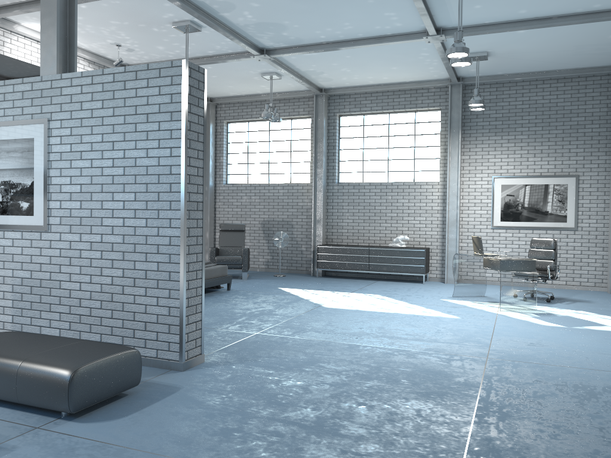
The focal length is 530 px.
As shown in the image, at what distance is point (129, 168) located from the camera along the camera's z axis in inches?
175

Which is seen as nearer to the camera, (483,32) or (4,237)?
(4,237)

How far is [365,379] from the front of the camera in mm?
4123

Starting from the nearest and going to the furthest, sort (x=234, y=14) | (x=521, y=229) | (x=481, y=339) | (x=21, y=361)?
(x=21, y=361)
(x=481, y=339)
(x=234, y=14)
(x=521, y=229)

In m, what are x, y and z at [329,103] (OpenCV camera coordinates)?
(0.52, -2.72, 11.47)

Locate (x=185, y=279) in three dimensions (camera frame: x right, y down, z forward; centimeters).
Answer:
(-97, 41, 427)

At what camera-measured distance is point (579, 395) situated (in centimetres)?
382

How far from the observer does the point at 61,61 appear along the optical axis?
4.92m

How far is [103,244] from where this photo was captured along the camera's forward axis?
455cm

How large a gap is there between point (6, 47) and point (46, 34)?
3.65 m

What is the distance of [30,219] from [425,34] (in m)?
5.84

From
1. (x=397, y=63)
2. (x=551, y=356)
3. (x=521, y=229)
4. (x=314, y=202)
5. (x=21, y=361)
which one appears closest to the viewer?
(x=21, y=361)

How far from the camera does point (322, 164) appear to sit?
1123cm

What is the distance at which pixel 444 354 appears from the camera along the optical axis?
194 inches

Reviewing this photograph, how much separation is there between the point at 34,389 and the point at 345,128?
925 cm

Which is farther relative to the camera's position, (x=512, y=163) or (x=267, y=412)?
(x=512, y=163)

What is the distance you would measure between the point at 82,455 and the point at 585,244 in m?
9.37

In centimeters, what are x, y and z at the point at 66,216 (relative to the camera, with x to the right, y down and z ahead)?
(-212, -11, 470)

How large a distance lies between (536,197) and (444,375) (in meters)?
6.77

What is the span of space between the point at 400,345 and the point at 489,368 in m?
0.99

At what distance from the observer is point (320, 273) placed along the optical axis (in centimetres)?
1138

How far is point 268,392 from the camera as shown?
379 cm
